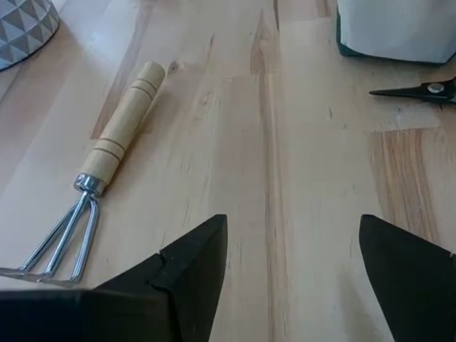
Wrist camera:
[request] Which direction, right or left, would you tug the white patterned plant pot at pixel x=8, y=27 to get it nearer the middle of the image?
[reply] right
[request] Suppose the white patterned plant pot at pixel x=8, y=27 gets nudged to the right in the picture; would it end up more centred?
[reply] yes
